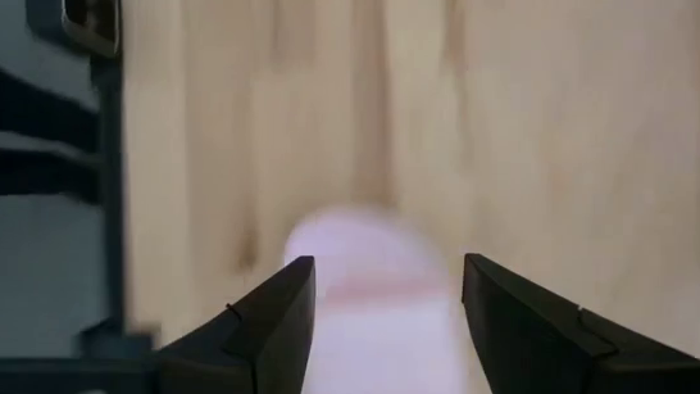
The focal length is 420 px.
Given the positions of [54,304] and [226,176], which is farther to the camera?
[54,304]

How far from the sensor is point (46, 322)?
1104mm

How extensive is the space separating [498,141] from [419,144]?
49mm

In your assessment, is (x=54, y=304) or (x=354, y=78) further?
(x=54, y=304)

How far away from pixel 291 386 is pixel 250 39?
252 mm

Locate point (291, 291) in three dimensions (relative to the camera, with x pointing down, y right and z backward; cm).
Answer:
(1.9, -1.1, -8.1)

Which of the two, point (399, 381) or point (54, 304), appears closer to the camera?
point (399, 381)

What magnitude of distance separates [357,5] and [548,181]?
0.548ft

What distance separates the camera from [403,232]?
26.5cm

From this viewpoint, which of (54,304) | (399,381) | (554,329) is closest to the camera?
(554,329)

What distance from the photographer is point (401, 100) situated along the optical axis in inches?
10.56

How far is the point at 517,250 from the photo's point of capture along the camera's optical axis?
257 mm

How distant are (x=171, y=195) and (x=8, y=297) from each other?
1.209 m

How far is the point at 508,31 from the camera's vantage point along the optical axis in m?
0.263

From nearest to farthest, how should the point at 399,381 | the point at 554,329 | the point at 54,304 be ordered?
the point at 554,329
the point at 399,381
the point at 54,304

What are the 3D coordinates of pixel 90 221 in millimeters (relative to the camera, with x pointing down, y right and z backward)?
(67, -708, -1114)

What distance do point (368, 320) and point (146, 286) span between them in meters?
0.153

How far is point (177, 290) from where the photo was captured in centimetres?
27.8

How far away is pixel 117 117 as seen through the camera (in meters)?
0.286

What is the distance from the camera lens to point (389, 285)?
264 millimetres

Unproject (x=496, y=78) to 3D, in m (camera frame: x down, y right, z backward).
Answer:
(-0.075, 0.093, -0.263)

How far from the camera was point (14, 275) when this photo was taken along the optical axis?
1.125 meters

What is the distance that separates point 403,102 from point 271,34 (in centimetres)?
10.0
